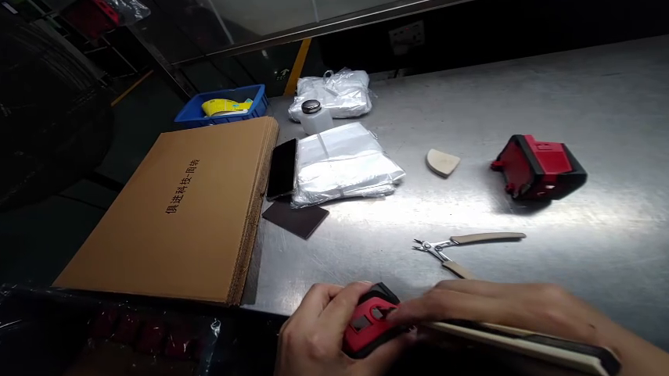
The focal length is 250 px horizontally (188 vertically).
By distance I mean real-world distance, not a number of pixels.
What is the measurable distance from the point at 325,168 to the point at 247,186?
15.4cm

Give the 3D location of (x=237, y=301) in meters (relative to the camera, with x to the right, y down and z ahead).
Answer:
(-0.141, 0.218, 0.360)

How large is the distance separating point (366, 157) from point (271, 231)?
243mm

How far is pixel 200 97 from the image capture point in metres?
0.668

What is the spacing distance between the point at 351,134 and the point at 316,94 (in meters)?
0.189

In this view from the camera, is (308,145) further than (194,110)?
No

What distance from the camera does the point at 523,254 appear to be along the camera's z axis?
38.7 centimetres

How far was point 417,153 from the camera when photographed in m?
0.504

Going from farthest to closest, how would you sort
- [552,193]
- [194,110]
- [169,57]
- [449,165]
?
[194,110] → [169,57] → [449,165] → [552,193]

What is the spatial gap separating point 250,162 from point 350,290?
13.79 inches

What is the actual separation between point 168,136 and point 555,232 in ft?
2.515

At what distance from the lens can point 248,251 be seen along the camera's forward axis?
0.400 meters

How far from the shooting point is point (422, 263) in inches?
15.19

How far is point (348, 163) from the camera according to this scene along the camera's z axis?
1.520 feet

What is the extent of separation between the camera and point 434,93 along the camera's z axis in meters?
0.603

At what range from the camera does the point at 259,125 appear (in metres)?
0.535

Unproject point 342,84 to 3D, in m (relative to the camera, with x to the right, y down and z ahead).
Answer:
(0.020, -0.333, 0.588)

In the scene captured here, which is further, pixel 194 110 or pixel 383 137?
pixel 194 110

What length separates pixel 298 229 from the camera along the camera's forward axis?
1.406 feet

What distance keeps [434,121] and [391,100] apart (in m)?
0.132

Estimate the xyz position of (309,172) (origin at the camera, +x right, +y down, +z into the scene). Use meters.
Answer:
(-0.047, -0.039, 0.458)

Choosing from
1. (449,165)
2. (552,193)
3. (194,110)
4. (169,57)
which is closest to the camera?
(552,193)

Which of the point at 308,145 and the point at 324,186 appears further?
the point at 308,145
